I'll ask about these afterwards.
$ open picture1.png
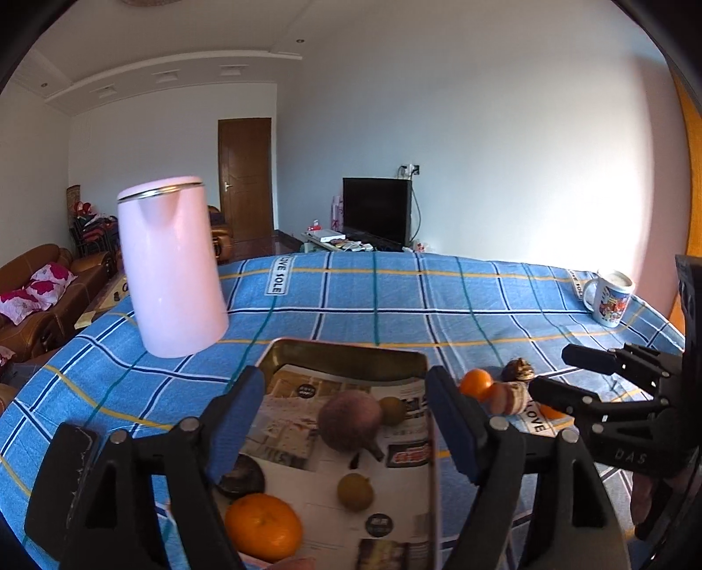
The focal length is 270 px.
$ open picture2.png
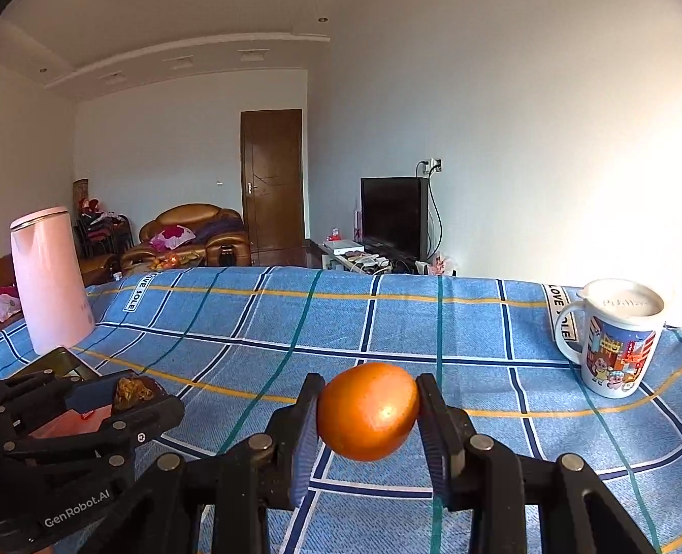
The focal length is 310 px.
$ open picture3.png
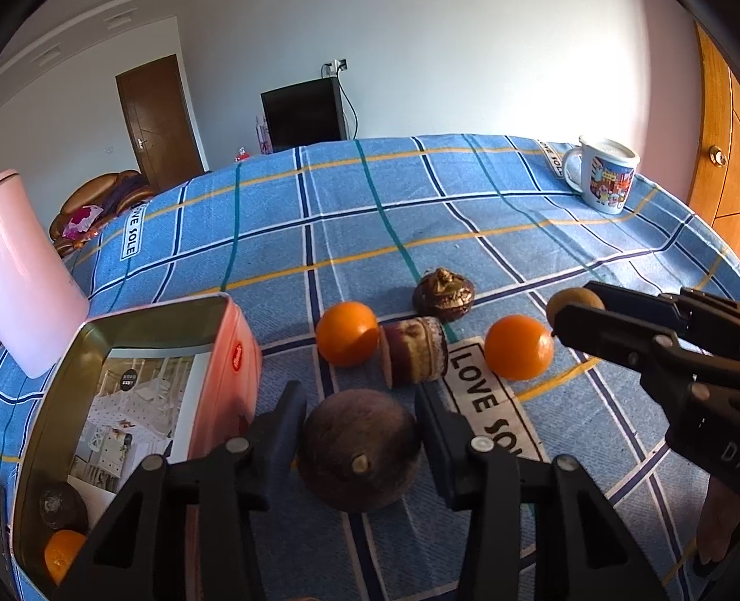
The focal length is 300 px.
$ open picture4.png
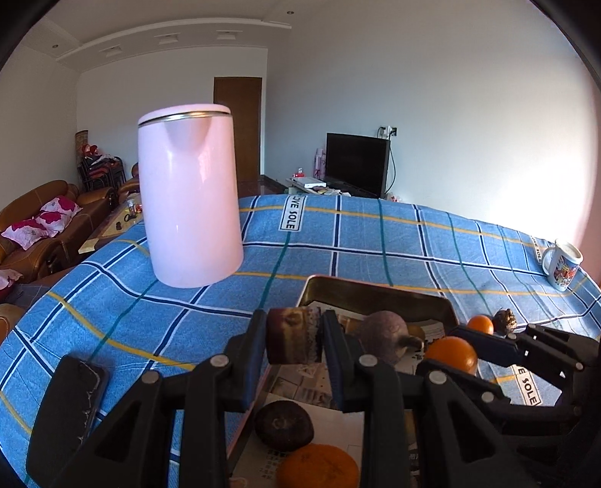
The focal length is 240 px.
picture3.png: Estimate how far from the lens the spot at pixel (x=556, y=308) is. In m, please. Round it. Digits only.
0.1

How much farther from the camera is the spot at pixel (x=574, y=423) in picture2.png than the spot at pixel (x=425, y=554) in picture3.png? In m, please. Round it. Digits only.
0.1

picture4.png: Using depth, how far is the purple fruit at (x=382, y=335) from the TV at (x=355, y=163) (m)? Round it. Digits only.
1.8

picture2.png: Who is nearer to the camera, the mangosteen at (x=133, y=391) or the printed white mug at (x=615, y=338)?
mangosteen

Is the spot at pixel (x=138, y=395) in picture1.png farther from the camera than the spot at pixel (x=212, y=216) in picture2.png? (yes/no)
No.

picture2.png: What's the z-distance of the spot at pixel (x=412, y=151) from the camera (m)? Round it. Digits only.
1.8

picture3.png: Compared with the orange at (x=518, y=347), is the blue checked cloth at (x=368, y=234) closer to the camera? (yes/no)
No.

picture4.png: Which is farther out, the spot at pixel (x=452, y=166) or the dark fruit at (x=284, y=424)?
spot at pixel (x=452, y=166)

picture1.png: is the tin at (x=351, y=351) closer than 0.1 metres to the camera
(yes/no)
No.

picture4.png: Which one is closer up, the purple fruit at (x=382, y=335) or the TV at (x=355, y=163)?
purple fruit

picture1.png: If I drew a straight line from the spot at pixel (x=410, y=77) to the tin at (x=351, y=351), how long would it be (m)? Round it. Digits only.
2.0

